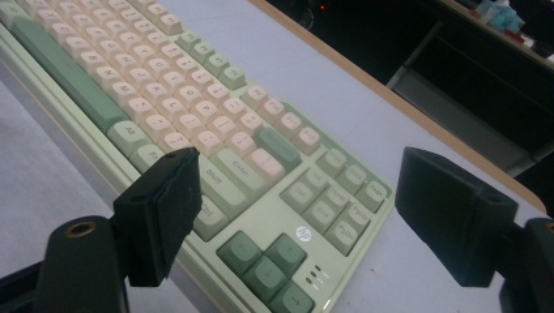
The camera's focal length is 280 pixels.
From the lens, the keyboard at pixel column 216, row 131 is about 200 mm away.
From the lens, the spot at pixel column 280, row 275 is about 147 mm away.
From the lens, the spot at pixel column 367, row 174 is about 228 mm away.
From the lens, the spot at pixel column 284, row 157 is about 200 mm away.
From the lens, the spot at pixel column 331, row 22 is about 1727 mm away.
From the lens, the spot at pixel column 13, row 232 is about 141 mm away.
